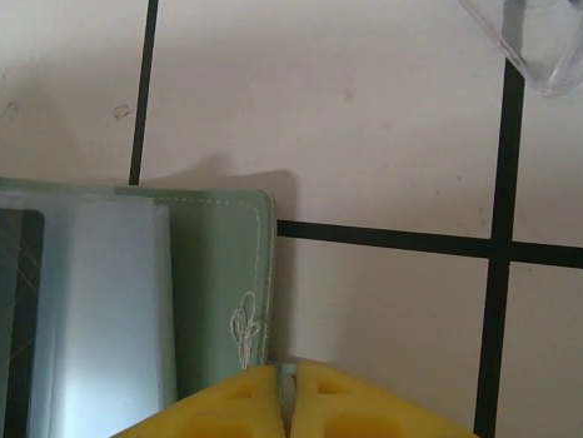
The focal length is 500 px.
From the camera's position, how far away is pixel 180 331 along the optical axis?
0.130 metres

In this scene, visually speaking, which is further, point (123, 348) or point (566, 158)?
point (123, 348)

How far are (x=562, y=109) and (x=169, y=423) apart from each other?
0.296 ft

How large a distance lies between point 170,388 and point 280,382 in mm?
54

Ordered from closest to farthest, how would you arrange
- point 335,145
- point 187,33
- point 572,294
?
point 572,294 < point 335,145 < point 187,33

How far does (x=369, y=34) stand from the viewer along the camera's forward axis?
4.51 inches

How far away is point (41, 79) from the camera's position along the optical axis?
0.542ft

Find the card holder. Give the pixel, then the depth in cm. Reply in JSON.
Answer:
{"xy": [215, 284], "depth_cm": 12.6}

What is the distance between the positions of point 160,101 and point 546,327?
11.2cm

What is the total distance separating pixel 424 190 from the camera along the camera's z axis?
107mm

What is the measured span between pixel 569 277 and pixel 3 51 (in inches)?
7.56

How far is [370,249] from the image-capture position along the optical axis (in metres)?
0.112

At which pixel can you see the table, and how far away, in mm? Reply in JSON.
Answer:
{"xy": [377, 95], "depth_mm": 113}

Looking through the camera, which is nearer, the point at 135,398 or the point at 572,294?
the point at 572,294

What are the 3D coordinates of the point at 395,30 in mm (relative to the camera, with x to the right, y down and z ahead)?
(24, -43, 112)

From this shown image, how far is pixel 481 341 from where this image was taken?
0.101m

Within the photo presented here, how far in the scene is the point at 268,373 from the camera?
0.086m

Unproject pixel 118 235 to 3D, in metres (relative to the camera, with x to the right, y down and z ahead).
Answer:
(-0.046, 0.004, 0.130)

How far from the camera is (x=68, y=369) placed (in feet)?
0.450
